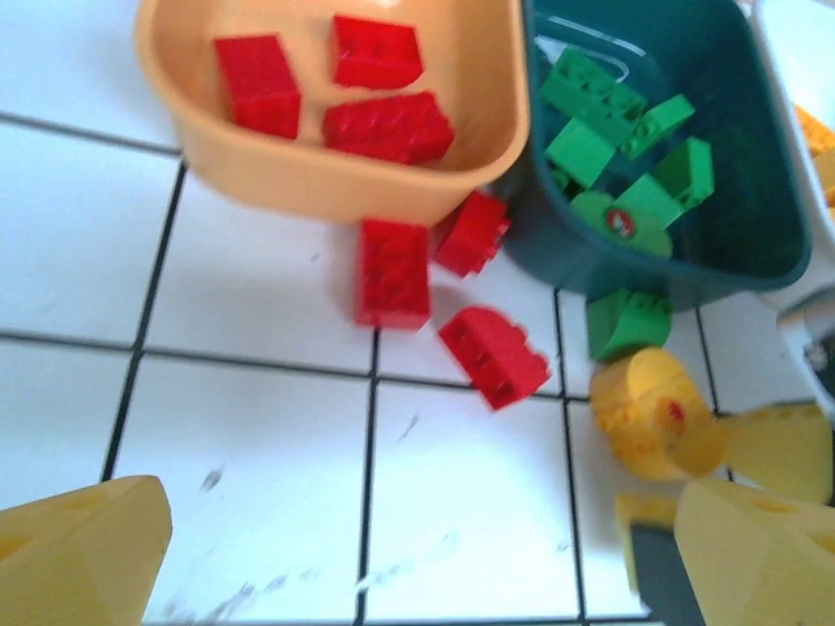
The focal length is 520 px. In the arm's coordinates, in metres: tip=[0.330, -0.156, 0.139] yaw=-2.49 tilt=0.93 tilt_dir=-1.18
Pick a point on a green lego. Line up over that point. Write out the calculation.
Green lego: pixel (628, 320)
Spot straight below the gripper: (313, 527)
Gap right in the image ≈ 0.143 m
Gap up in the image ≈ 0.098 m
Image right, in the arm's axes = (cos(yaw), sin(yaw)) = (cos(-2.49), sin(-2.49)) = (-0.795, -0.606)
Image up, in the arm's axes = (-sin(yaw), cos(yaw)) = (0.606, -0.795)
Move = gap right · image right + gap up · image up = 0.143 · (-0.795, -0.606) + 0.098 · (0.606, -0.795) = (-0.054, -0.165) m
Target = tip + move = (0.330, -0.156) + (-0.054, -0.165) = (0.276, -0.321) m
Length of the move = √((-0.054)² + (-0.165)²) = 0.174 m
Lined up to begin with (within 0.02 m)? 0.174 ≥ 0.02, so no
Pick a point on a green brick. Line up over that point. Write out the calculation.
Green brick: pixel (685, 170)
Spot straight below the gripper: (313, 527)
Gap right in the image ≈ 0.202 m
Gap up in the image ≈ 0.203 m
Image right, in the arm's axes = (cos(yaw), sin(yaw)) = (cos(-2.49), sin(-2.49)) = (-0.795, -0.606)
Image up, in the arm's axes = (-sin(yaw), cos(yaw)) = (0.606, -0.795)
Move = gap right · image right + gap up · image up = 0.202 · (-0.795, -0.606) + 0.203 · (0.606, -0.795) = (-0.038, -0.284) m
Target = tip + move = (0.330, -0.156) + (-0.038, -0.284) = (0.292, -0.440) m
Length of the move = √((-0.038)² + (-0.284)²) = 0.287 m
Lined up to begin with (within 0.02 m)? 0.287 ≥ 0.02, so no
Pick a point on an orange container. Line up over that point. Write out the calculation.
Orange container: pixel (471, 38)
Spot straight below the gripper: (313, 527)
Gap right in the image ≈ 0.068 m
Gap up in the image ≈ 0.277 m
Image right, in the arm's axes = (cos(yaw), sin(yaw)) = (cos(-2.49), sin(-2.49)) = (-0.795, -0.606)
Image up, in the arm's axes = (-sin(yaw), cos(yaw)) = (0.606, -0.795)
Move = gap right · image right + gap up · image up = 0.068 · (-0.795, -0.606) + 0.277 · (0.606, -0.795) = (0.114, -0.261) m
Target = tip + move = (0.330, -0.156) + (0.114, -0.261) = (0.444, -0.417) m
Length of the move = √(0.114² + (-0.261)²) = 0.285 m
Lined up to begin with (within 0.02 m)? 0.285 ≥ 0.02, so no
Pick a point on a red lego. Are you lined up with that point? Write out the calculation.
Red lego: pixel (256, 74)
Spot straight below the gripper: (313, 527)
Gap right in the image ≈ -0.049 m
Gap up in the image ≈ 0.192 m
Image right, in the arm's axes = (cos(yaw), sin(yaw)) = (cos(-2.49), sin(-2.49)) = (-0.795, -0.606)
Image up, in the arm's axes = (-sin(yaw), cos(yaw)) = (0.606, -0.795)
Move = gap right · image right + gap up · image up = -0.049 · (-0.795, -0.606) + 0.192 · (0.606, -0.795) = (0.155, -0.123) m
Target = tip + move = (0.330, -0.156) + (0.155, -0.123) = (0.485, -0.279) m
Length of the move = √(0.155² + (-0.123)²) = 0.198 m
Lined up (within 0.02 m)? 0.198 ≥ 0.02, so no
